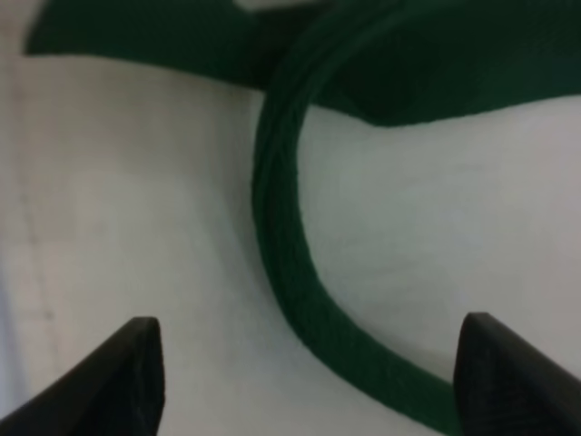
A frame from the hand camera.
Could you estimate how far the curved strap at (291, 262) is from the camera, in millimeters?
188 mm

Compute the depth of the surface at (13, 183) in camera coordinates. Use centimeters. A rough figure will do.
18 cm

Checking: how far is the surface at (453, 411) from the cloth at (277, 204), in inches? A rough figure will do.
4 in

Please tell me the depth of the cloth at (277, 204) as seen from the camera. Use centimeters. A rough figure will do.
18 cm

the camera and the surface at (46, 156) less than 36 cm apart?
yep

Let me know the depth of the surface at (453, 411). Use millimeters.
198 mm

